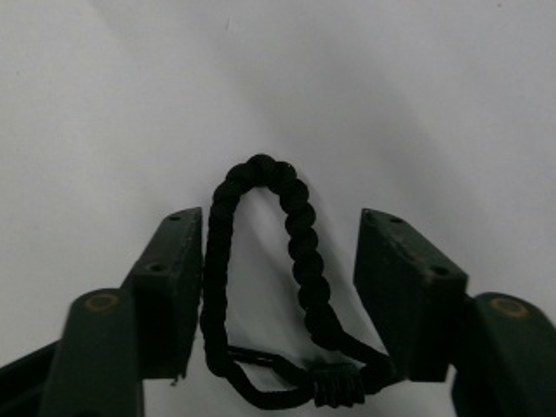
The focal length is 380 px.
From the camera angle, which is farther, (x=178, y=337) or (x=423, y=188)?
(x=423, y=188)

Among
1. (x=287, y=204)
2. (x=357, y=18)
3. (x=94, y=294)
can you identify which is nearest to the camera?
(x=94, y=294)

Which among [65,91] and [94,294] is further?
[65,91]

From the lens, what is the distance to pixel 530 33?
137 mm

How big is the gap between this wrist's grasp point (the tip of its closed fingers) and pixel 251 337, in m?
0.035

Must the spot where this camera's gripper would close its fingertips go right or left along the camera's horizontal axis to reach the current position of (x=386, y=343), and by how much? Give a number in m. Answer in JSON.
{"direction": "right", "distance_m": 0.025}

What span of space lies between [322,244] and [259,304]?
2.8cm

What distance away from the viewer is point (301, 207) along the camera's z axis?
105 millimetres

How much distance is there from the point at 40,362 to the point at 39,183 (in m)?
0.074

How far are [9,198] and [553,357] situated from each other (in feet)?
0.446

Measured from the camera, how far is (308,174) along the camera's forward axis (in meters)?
0.124

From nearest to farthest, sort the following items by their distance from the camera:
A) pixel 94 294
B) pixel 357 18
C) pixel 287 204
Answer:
pixel 94 294, pixel 287 204, pixel 357 18

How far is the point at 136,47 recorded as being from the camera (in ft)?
0.388

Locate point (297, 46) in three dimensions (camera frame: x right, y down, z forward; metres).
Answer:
(0.006, -0.054, 0.126)

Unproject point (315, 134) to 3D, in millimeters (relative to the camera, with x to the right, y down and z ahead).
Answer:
(12, -24, 125)

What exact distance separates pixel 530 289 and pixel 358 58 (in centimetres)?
9.5

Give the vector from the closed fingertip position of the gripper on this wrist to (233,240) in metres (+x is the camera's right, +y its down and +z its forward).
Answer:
(-0.012, 0.004, 0.006)

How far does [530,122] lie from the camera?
5.31 inches

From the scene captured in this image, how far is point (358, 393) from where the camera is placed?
11.4 centimetres

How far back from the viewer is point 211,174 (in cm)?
11.9

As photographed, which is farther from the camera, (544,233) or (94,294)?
(544,233)

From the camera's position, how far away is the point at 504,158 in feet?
0.436

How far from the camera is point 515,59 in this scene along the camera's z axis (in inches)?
5.33

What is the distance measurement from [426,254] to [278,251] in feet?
0.173

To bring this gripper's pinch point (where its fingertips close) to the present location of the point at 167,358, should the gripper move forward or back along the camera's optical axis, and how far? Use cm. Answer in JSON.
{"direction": "back", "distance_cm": 4.4}

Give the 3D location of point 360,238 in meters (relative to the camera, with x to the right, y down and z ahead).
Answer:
(0.020, 0.008, 0.096)

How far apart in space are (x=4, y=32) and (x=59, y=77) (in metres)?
0.023
